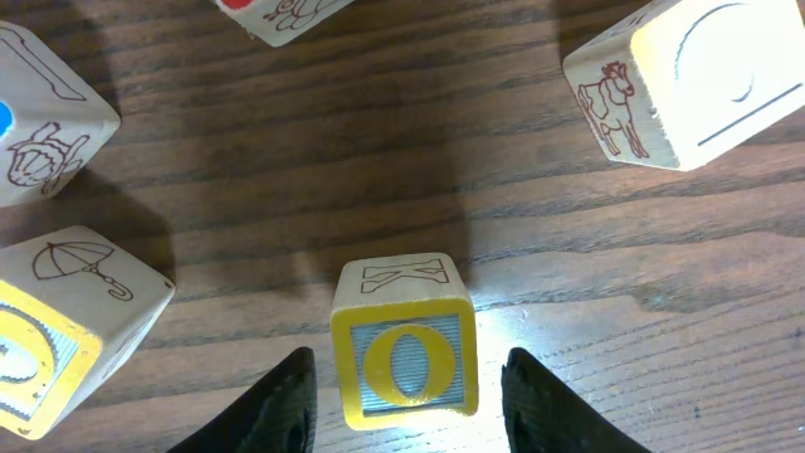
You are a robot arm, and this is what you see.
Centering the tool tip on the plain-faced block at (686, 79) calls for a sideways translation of 5.3 cm to the right.
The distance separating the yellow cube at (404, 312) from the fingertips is 2.0 cm.
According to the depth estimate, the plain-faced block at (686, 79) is 7.6 cm from the camera.
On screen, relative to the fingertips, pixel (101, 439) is lower.
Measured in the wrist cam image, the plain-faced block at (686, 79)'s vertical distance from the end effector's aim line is 6.4 cm up.
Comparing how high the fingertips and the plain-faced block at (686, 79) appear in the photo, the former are lower.
